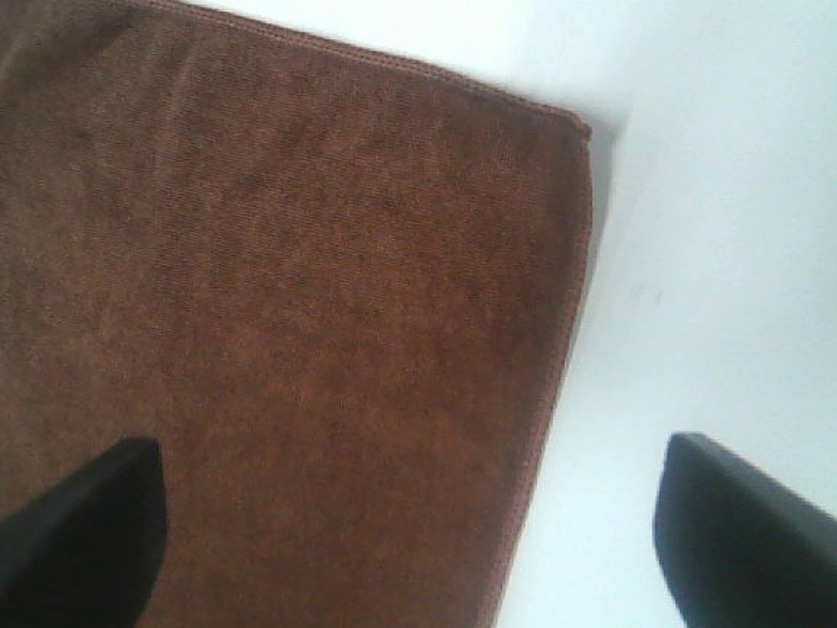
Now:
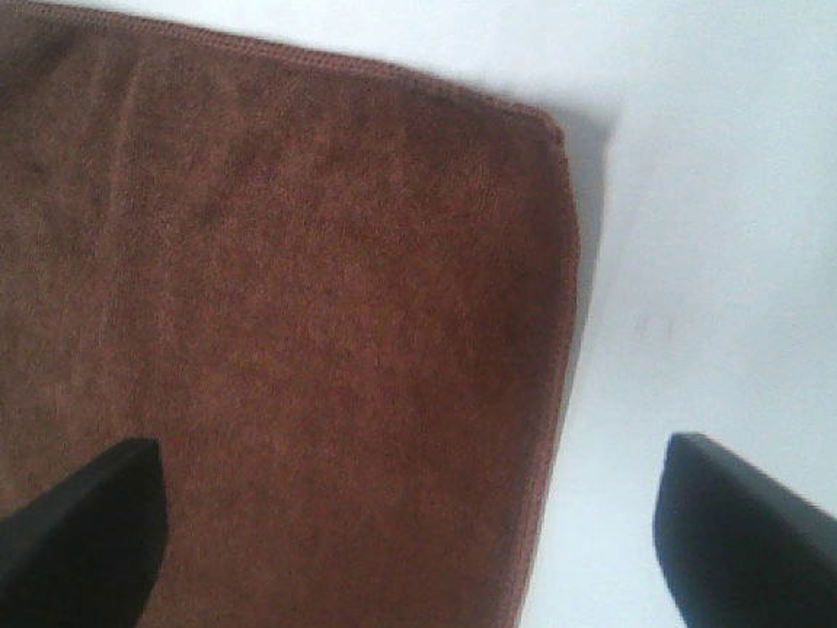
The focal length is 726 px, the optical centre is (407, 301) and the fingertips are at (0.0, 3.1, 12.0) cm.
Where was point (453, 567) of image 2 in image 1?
[462, 502]
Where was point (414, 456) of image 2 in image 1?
[431, 403]
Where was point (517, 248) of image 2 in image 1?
[537, 226]
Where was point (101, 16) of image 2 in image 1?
[160, 2]
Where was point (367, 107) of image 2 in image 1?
[409, 99]
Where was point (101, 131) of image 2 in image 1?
[150, 105]
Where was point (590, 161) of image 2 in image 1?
[600, 156]
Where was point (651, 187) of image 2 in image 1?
[651, 180]
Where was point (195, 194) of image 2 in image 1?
[240, 166]
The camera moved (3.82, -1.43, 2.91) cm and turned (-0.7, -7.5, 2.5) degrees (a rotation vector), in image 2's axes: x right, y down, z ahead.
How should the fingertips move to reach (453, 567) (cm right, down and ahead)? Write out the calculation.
Same point in image 1: (462, 502)
Lens distortion: small
Corrected for the turn = (462, 502) rotated by (0.7, 7.5, -2.5) degrees = (567, 492)
Parallax in x = 567 − 453 = 114 px
Pixels from centre = 567 − 407 = 160 px
Depth = (focal length × move right − pixels from centre × move ahead) ÷ parallax = (726 × 3.82 − 160 × 2.91) ÷ 114 = (2773.32 − 465.6) ÷ 114 = 2307.72 ÷ 114 = 20.2 cm
Right of the camera = (x − centre x) × depth ÷ focal length = (453 − 407) × 20.2 ÷ 726 = 1.3 cm
Down from the camera = (y − centre y) × depth ÷ focal length = (567 − 301) × 20.2 ÷ 726 = 7.4 cm
Offset = (right, down, depth) − fingertips = (1.3, 7.4, 20.2) − (0.0, 3.1, 12.0) = (1.3, 4.3, 8.2) cm
Between the fingers? no
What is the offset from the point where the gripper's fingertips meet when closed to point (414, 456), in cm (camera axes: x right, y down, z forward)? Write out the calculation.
Same point in image 1: (431, 403)
Lens distortion: small
Corrected for the turn = (431, 403) rotated by (0.7, 7.5, -2.5) degrees = (531, 392)
Parallax in x = 531 − 414 = 117 px
Pixels from centre = 531 − 407 = 124 px
Depth = (focal length × move right − pixels from centre × move ahead) ÷ parallax = (726 × 3.82 − 124 × 2.91) ÷ 117 = (2773.32 − 360.84) ÷ 117 = 2412.48 ÷ 117 = 20.6 cm
Right of the camera = (x − centre x) × depth ÷ focal length = (414 − 407) × 20.6 ÷ 726 = 0.2 cm
Down from the camera = (y − centre y) × depth ÷ focal length = (456 − 301) × 20.6 ÷ 726 = 4.4 cm
Offset = (right, down, depth) − fingertips = (0.2, 4.4, 20.6) − (0.0, 3.1, 12.0) = (0.2, 1.3, 8.6) cm
Between the fingers? no
